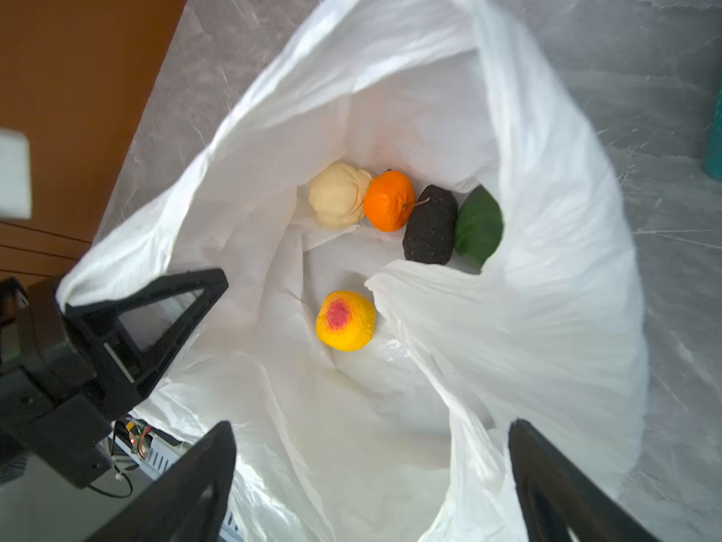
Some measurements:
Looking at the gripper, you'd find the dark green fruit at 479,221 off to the right in this shot.
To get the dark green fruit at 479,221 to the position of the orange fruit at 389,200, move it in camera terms 8cm left, 3cm up and 4cm forward.
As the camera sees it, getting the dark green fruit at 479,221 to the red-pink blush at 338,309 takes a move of 13cm left, 8cm down and 3cm forward.
